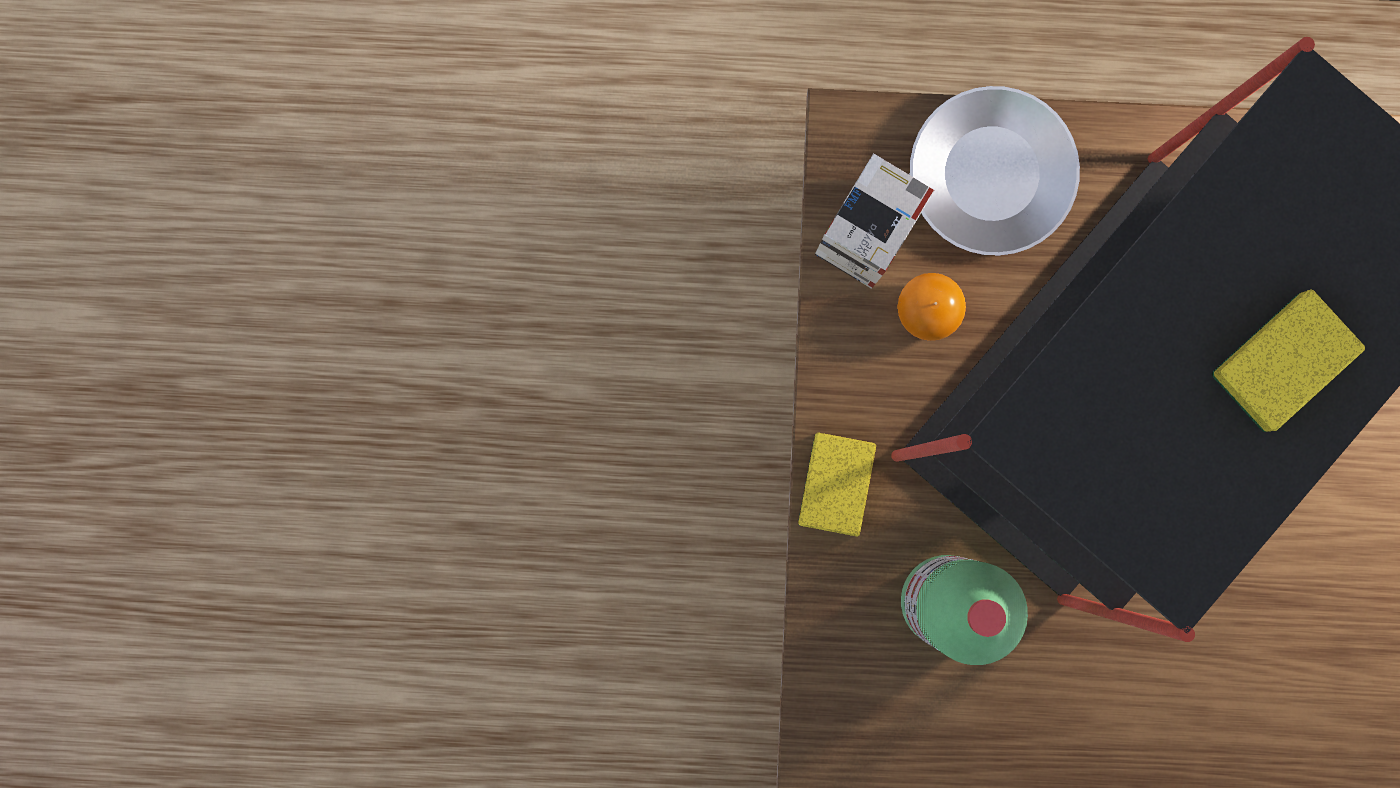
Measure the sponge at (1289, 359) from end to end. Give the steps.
Real span ≈ 9.3 cm
Edges: (1239, 405), (1337, 316)
Apparent span = √((1337 − 1239)² + (405 − 316)²) = 132 px
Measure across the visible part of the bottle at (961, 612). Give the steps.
Real span ≈ 8.5 cm
Edges: (942, 652), (986, 563)
Apparent span = √((986 − 942)² + (652 − 563)²) = 99 px
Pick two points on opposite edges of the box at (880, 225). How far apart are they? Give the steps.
Real span ≈ 6.4 cm
Edges: (843, 203), (904, 240)
Apparent span = √((904 − 843)² + (240 − 203)²) = 71 px
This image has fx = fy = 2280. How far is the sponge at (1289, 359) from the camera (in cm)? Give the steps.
Depth = focal length × real span / apparent span = 2280 × 9.3 / 132 = 160.6 cm
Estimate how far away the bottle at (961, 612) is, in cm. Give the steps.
Depth = focal length × real span / apparent span = 2280 × 8.5 / 99 = 195.8 cm
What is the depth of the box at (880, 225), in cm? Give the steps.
Depth = focal length × real span / apparent span = 2280 × 6.4 / 71 = 205.5 cm
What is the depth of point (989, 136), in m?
2.196
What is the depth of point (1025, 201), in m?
2.193
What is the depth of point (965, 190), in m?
2.194
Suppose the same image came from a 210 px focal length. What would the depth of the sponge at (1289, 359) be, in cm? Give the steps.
Depth = focal length × real span / apparent span = 210 × 9.3 / 132 = 14.8 cm
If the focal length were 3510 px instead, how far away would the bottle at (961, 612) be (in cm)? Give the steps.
Depth = focal length × real span / apparent span = 3510 × 8.5 / 99 = 301.4 cm
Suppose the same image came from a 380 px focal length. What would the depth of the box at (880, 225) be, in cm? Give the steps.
Depth = focal length × real span / apparent span = 380 × 6.4 / 71 = 34.3 cm
